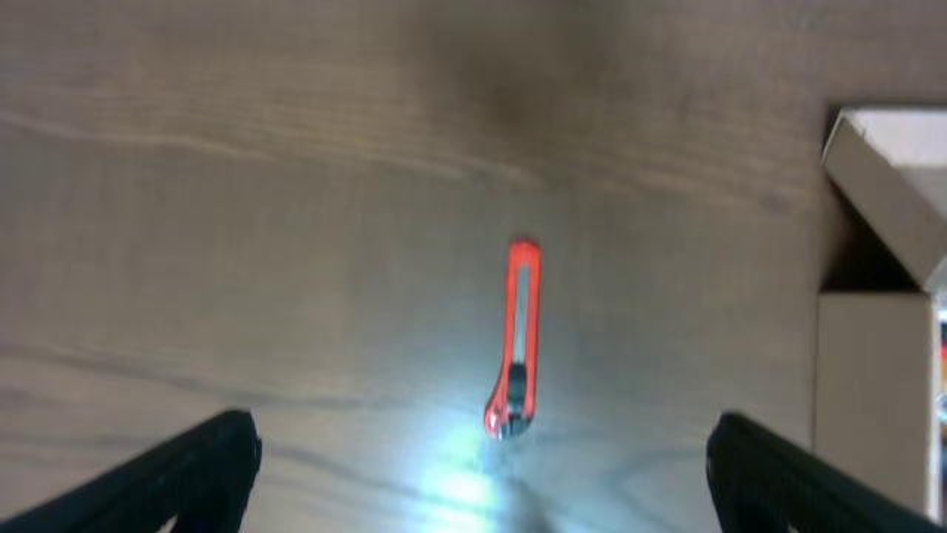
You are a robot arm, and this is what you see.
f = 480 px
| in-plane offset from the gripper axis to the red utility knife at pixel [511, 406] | Right: 2.6cm, down: 18.3cm. |
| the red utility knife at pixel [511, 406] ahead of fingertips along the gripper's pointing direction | 21.1cm. |
